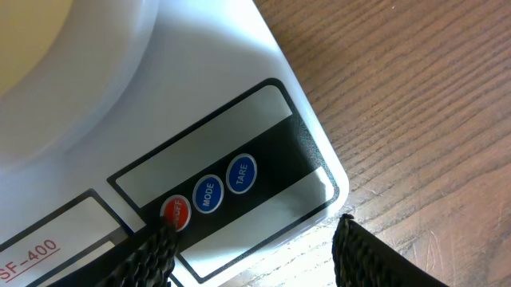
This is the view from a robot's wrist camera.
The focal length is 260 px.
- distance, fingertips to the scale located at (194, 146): 0.04 meters.
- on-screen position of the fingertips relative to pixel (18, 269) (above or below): Above.
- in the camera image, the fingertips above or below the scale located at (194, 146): Below.
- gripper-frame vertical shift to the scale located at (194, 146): 0.03 meters up.
